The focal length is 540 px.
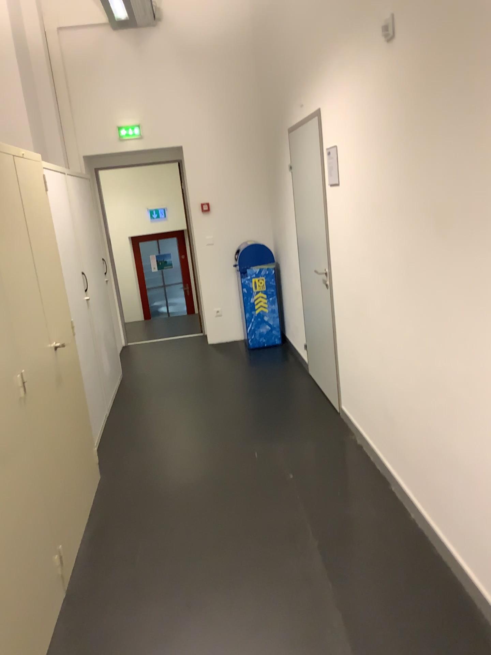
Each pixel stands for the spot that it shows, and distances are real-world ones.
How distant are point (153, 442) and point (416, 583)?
201cm

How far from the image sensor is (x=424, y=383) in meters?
2.24

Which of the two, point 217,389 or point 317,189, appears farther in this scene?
point 217,389

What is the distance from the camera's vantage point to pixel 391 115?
7.27 ft

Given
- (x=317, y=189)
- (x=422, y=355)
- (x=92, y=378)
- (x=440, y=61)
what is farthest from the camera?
(x=92, y=378)

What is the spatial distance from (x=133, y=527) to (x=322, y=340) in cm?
186

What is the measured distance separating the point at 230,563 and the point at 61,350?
1.32m

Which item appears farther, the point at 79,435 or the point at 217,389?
the point at 217,389

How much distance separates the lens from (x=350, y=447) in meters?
3.37

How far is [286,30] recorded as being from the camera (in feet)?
12.8

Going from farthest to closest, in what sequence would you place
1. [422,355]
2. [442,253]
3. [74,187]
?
[74,187] > [422,355] > [442,253]

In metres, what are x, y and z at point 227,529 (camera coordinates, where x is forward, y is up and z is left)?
(2.66, -1.02, 0.08)

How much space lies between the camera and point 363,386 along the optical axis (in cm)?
314

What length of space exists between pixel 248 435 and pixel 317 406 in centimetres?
67

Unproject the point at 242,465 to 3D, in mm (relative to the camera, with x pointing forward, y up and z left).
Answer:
(3275, -876, 8)

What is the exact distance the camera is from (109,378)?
182 inches

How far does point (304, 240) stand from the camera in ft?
14.2

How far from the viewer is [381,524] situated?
8.45ft

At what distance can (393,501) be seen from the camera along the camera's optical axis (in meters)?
2.74

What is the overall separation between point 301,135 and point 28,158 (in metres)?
2.07

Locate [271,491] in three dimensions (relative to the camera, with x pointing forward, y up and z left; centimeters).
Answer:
(297, -93, -15)

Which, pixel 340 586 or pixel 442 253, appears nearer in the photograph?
pixel 442 253

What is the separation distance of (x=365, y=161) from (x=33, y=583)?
7.52 ft
